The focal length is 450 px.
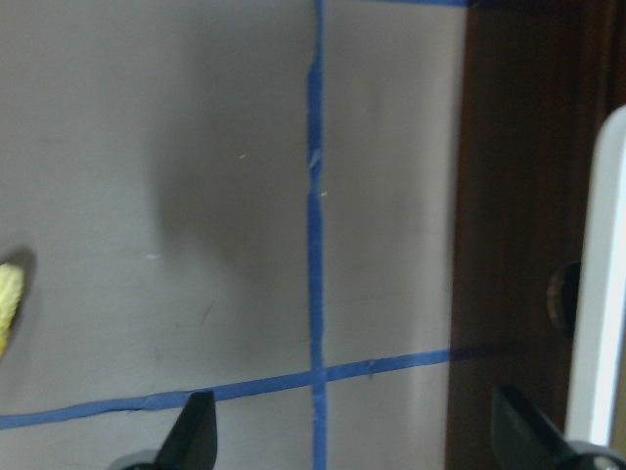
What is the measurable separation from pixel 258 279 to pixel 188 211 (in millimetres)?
61

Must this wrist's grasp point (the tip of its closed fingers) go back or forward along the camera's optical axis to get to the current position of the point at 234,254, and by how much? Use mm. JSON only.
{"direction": "forward", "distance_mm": 122}

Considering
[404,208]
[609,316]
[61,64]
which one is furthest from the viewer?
[404,208]

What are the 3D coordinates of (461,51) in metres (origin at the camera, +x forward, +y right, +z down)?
(0.303, 0.097, -0.124)

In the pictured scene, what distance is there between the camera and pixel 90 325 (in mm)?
266

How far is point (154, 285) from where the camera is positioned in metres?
0.272

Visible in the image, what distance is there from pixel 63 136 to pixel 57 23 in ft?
0.196

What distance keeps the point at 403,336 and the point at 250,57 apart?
0.687ft

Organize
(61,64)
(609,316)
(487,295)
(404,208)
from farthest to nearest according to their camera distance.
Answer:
(404,208) → (487,295) → (61,64) → (609,316)

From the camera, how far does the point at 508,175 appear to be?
267 millimetres

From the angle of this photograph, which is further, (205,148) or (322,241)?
(322,241)

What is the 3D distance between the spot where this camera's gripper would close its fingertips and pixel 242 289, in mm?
141

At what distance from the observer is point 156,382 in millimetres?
280

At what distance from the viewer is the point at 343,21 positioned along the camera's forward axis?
0.281 metres

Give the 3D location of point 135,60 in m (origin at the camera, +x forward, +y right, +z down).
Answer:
(0.254, -0.101, -0.099)

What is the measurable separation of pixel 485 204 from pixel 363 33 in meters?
0.131

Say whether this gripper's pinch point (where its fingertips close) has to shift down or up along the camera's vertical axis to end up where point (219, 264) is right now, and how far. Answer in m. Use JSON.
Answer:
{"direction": "up", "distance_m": 0.040}

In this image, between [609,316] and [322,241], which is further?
[322,241]

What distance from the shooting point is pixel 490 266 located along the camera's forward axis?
0.283 m

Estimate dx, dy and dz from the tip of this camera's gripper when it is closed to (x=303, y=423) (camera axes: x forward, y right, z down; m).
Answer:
(0.149, -0.021, 0.070)

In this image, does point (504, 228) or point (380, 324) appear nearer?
point (504, 228)

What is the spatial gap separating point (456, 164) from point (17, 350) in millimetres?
296

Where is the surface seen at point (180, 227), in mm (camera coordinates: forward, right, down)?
(272, -81, -6)

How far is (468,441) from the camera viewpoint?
1.015 ft

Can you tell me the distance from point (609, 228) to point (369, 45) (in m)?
0.188

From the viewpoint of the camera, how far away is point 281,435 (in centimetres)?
30.6

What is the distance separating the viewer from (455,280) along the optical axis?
1.054 feet
